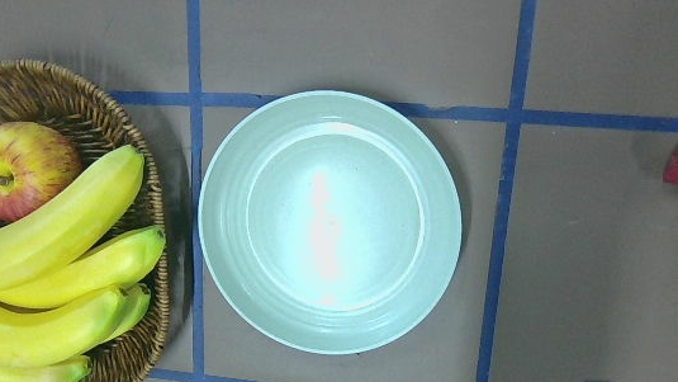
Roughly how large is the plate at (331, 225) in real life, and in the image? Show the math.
Real size ≈ 19.5 cm
Opposite edges: (330, 92), (330, 353)
Size in pixels = 353 − 92 = 261 px
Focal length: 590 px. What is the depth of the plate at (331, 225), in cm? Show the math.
Depth = focal length × real size / size in pixels = 590 × 19.5 / 261 = 44.1 cm
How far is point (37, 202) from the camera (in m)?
0.41
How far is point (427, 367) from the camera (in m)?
0.48
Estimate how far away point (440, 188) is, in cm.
42.2
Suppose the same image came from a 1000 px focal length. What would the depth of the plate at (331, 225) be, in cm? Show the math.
Depth = focal length × real size / size in pixels = 1000 × 19.5 / 261 = 74.7 cm
